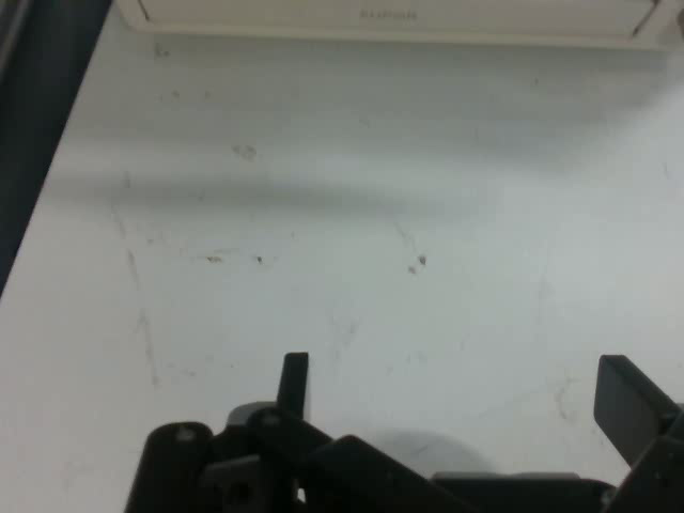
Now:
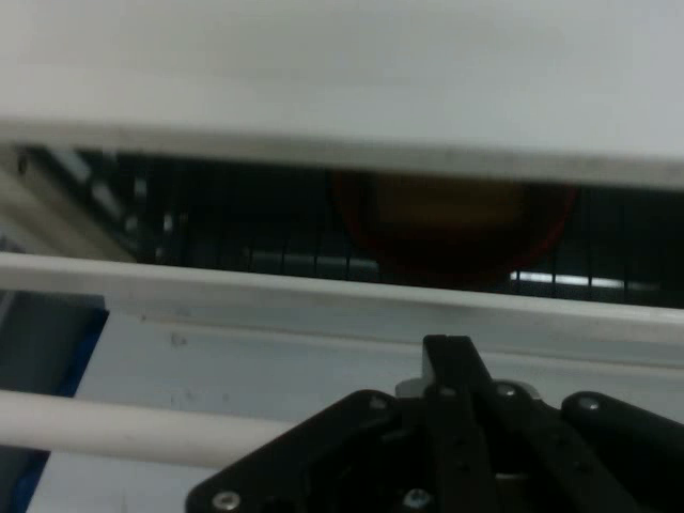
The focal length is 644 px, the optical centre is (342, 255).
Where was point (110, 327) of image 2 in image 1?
[100, 46]
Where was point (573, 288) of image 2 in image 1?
out of view
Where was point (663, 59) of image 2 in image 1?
out of view
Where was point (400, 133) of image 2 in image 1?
out of view
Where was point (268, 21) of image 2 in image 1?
out of view
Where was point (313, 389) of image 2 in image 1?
[281, 84]
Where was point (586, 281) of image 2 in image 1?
out of view
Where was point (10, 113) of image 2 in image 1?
out of view
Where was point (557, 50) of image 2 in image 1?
out of view
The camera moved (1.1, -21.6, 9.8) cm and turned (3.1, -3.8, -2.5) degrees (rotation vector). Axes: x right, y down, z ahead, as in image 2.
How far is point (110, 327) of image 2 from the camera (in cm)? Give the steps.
Same point in image 1: (100, 46)
Lens distortion: small
With the camera's turn undone = (100, 46) rotated by (-3.1, 3.8, 2.5) degrees = (159, 79)
Shift in y = 79 - 327 = -248 px
Pixels from centre = 79 - 255 = -176 px
Depth = (focal length * move down - pixels from centre * move ahead) / shift = (644 * (-21.6) - (-176) * 9.8) / (-248) = (-13910.4 - (-1724.8)) / (-248) = -12185.6 / (-248) = 49.1 cm
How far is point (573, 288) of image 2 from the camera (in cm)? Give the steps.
Same point in image 1: out of view, so can't triangulate
Depth ≈ 45.3 cm
